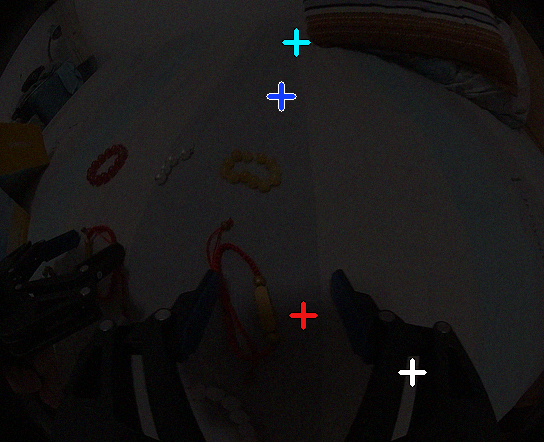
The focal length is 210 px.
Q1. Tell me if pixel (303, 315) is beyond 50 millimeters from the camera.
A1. Yep.

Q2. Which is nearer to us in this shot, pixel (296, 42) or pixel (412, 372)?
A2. It's pixel (412, 372).

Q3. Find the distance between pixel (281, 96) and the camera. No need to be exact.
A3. Pixel (281, 96) sits about 254 millimeters away.

